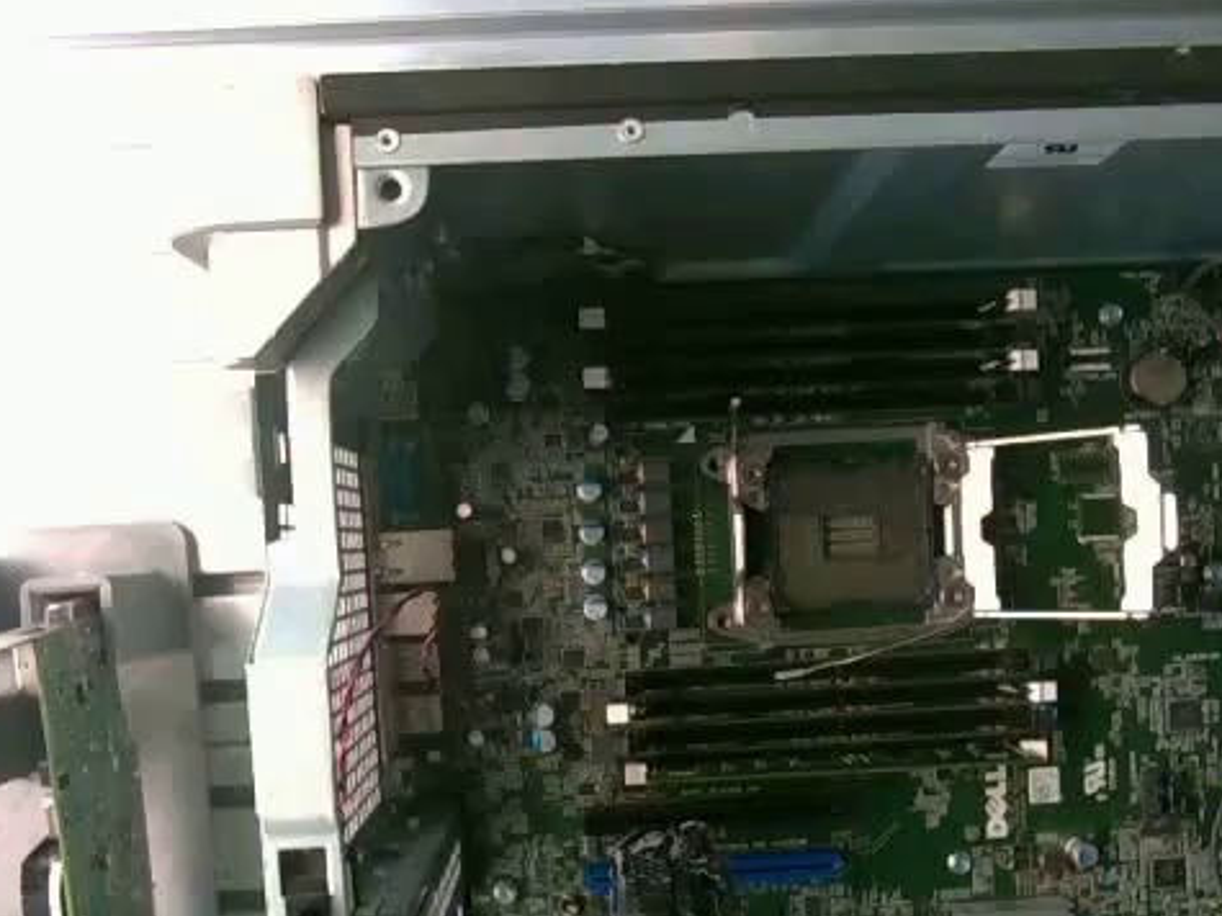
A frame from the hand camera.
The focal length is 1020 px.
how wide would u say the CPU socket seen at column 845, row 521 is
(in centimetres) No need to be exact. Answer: Just about 8 centimetres.
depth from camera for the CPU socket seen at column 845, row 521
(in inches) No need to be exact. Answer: It's roughly 14 inches from the lens.
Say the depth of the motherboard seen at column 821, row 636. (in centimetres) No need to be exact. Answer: It's about 36 centimetres away.
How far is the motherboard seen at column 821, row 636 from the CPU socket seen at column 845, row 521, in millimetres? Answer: The distance is about 42 millimetres.
